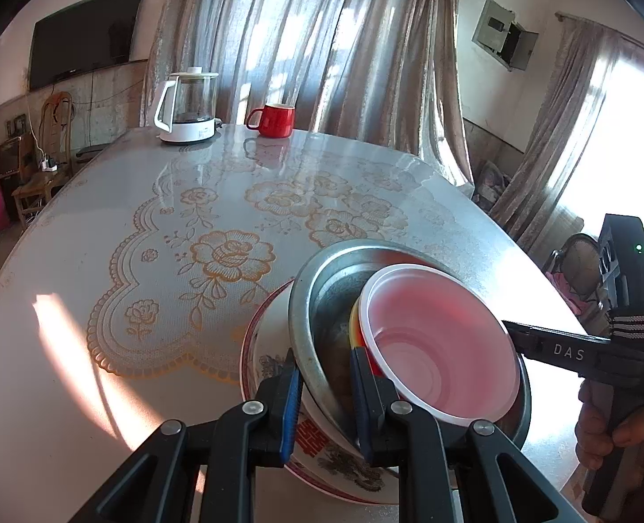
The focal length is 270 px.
Operator: Point to any sheer grey curtains, then give the depth in cm.
Robot: column 311, row 50, 135cm
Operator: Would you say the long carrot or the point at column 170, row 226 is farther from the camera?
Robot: I don't see the long carrot anywhere in the frame.
Operator: Give the depth of the metal bowl seen at column 325, row 294 relative to the camera. A rough figure will do.
Robot: 15cm.
Operator: Which of the point at column 107, row 240 or the point at column 486, row 92 is the shorter distance from the camera?
Robot: The point at column 107, row 240.
Operator: Is the point at column 490, row 231 farther from the camera than the point at column 225, row 108?
Robot: No.
Operator: Point to the translucent pink plastic bowl.
Robot: column 440, row 351
